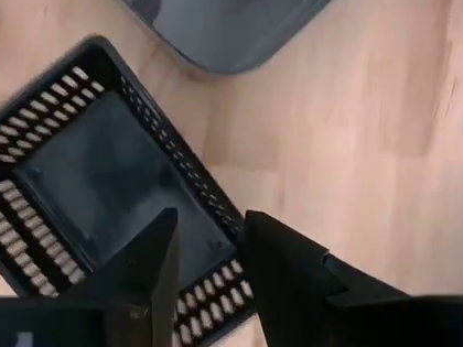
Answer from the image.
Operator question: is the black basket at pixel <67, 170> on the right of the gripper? No
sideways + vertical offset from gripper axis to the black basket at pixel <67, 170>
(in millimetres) Left: 84 millimetres / down: 30 millimetres
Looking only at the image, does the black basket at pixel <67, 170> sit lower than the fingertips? No
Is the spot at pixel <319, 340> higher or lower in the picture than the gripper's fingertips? Lower
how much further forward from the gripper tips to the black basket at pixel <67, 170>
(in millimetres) Approx. 113 millimetres
